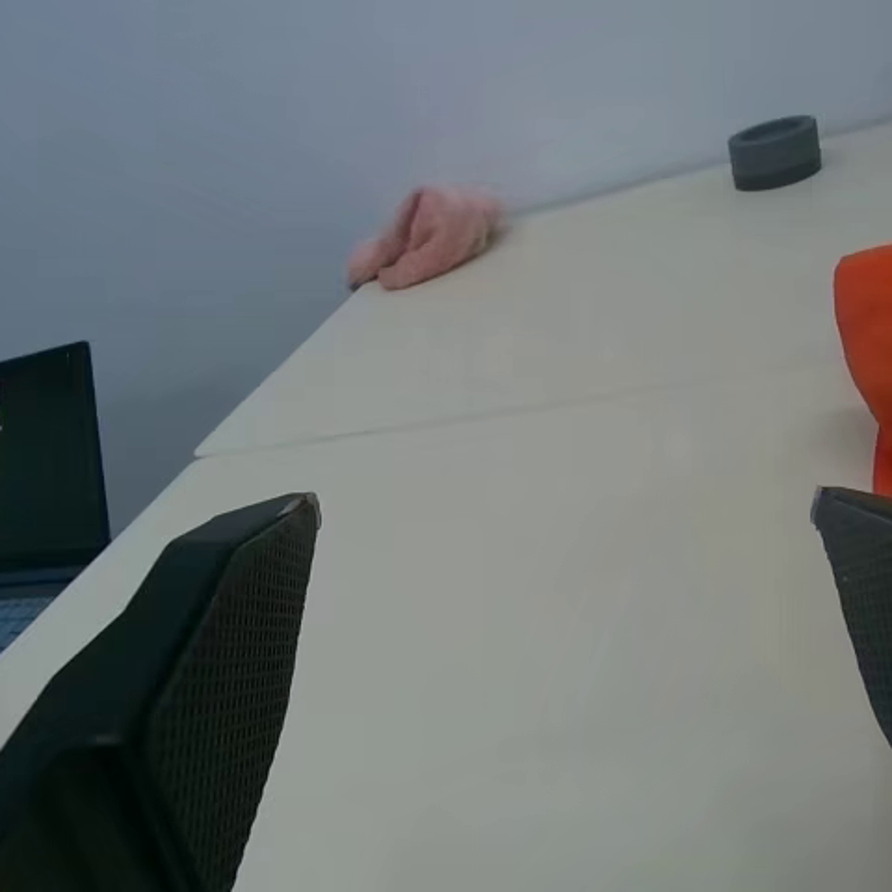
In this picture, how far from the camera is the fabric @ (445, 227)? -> 0.625 m
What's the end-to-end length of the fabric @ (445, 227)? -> 0.154 m
